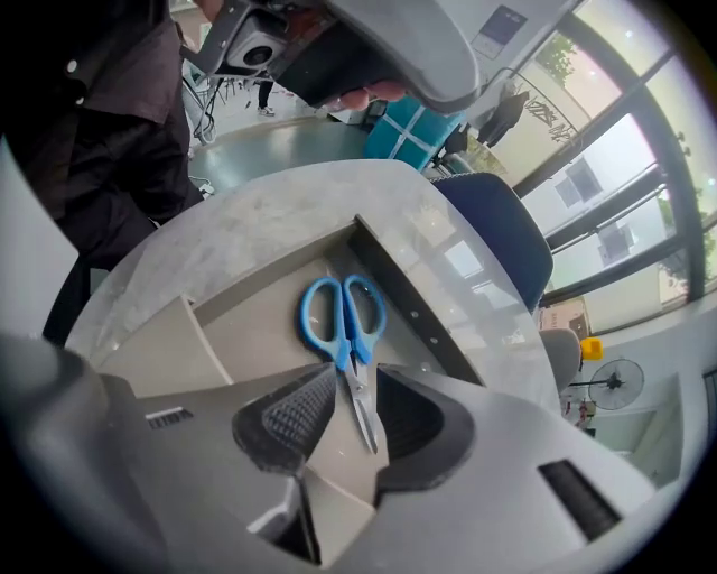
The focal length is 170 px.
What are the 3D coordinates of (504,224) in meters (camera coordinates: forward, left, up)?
(0.281, -0.306, 0.123)

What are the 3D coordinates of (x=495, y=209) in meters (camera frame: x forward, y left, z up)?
(0.281, -0.286, 0.155)

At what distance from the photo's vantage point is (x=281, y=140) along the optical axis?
1.02m

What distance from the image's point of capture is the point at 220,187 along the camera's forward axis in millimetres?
753

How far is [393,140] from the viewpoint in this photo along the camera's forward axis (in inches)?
43.97

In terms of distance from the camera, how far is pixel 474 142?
135.2 centimetres

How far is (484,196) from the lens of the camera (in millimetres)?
282

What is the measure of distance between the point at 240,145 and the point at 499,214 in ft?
5.24

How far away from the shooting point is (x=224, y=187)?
76.7 centimetres

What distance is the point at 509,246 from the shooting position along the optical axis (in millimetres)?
286

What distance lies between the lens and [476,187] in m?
0.28
